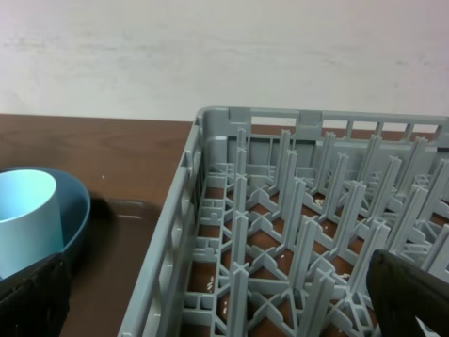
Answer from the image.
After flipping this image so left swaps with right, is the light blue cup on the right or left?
Right
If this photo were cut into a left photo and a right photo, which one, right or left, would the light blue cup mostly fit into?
Left
